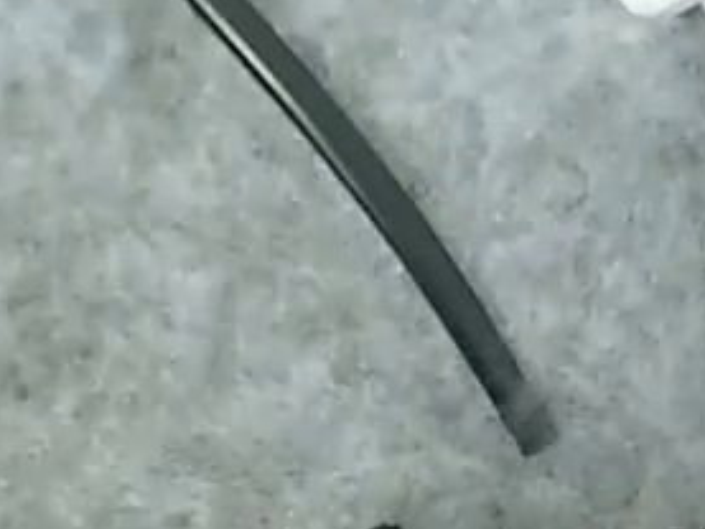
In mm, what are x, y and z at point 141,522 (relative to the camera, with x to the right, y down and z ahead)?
(-23, 28, 128)

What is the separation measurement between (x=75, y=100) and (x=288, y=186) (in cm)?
2.4

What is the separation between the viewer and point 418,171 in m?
0.14

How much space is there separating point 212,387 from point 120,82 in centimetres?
3.5

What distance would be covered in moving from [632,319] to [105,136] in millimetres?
64

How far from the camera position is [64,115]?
0.13 metres

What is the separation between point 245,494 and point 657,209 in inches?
2.37

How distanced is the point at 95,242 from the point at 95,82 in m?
0.02

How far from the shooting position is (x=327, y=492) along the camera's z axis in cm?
13.1

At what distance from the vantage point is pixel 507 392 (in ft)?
0.44

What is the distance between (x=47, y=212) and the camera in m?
0.13

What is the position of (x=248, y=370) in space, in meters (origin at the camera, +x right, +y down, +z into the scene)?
(-0.012, 0.012, 0.131)

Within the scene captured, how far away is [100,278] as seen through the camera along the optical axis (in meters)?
0.13

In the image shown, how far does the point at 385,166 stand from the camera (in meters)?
0.14

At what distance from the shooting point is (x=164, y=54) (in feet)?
0.44

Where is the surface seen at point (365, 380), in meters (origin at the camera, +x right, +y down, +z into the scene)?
(0.001, 0.013, 0.133)

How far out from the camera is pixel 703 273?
5.47 inches
